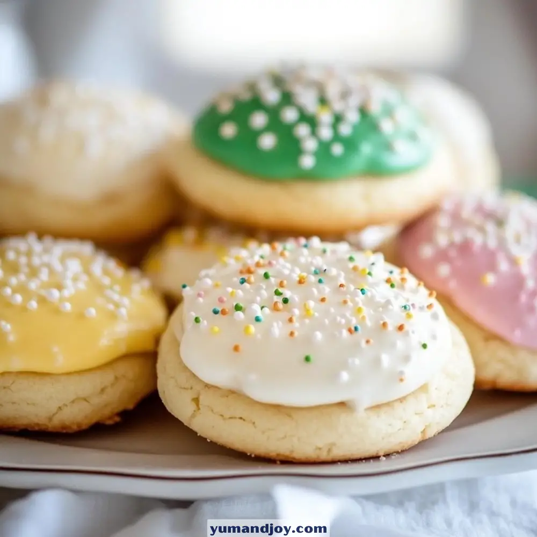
real distance the green frosted cookie seen at x=313, y=127 to the golden baked cookie base seen at x=313, y=421 (m) = 0.082
nearer item, the green frosted cookie seen at x=313, y=127 vs the golden baked cookie base seen at x=313, y=421 = golden baked cookie base
the golden baked cookie base seen at x=313, y=421 major axis length (m) = 0.056
